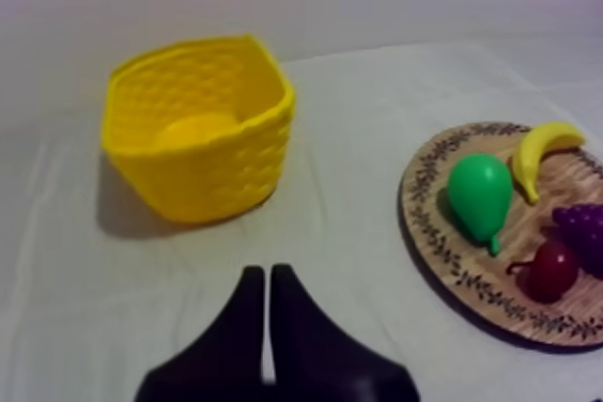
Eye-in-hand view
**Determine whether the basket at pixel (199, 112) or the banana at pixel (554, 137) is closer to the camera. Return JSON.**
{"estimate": "banana"}

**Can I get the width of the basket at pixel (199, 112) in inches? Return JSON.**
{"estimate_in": 7.2}

